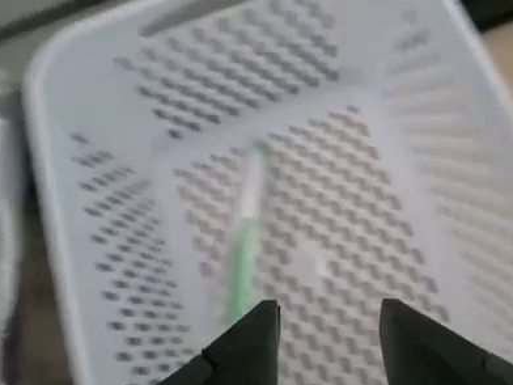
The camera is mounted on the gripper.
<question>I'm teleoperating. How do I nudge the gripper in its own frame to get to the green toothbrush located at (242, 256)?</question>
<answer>Left: 1.3in / down: 1.0in / forward: 3.9in.</answer>
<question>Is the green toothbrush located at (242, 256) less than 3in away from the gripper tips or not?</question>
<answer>No.</answer>
